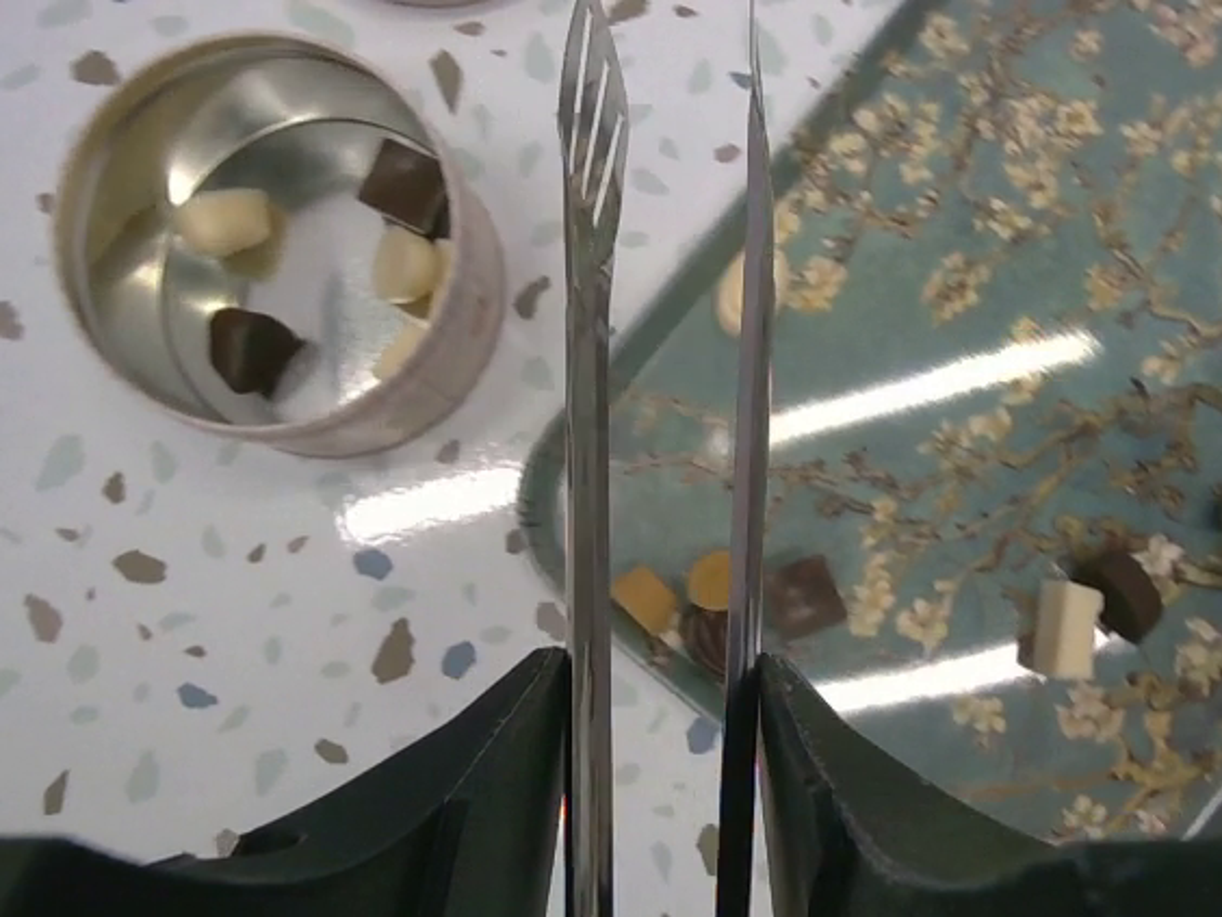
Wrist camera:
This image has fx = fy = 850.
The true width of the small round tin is 13.9 cm.
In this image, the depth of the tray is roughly 33.4 cm.
